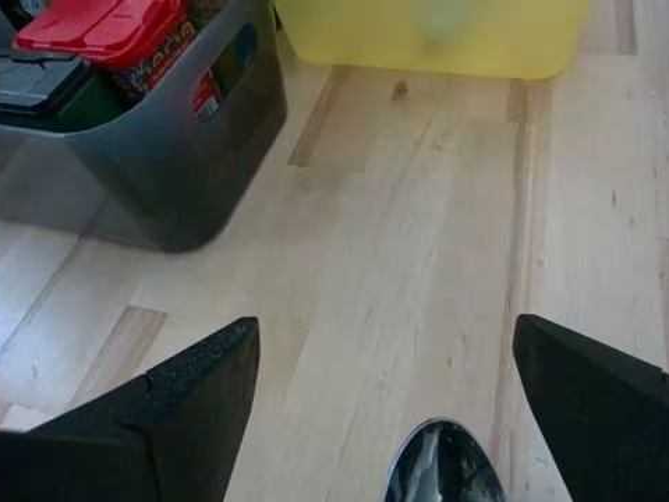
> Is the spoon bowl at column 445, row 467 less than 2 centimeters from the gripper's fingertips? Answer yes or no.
No.
